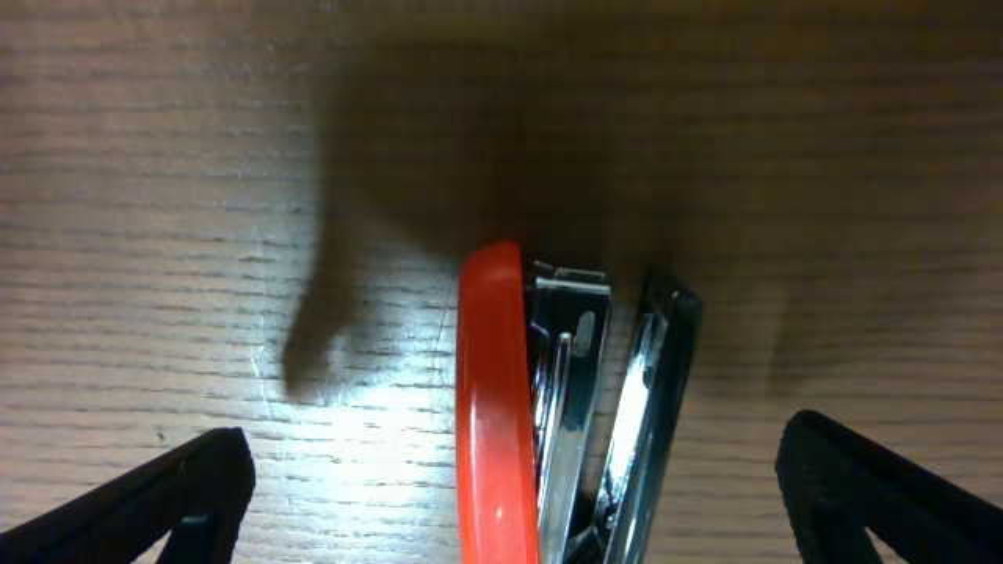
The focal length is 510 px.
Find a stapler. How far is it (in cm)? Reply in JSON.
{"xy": [535, 307], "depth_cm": 8.6}
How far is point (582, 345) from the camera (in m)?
0.088
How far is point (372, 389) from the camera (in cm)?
11.1
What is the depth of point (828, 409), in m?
0.108
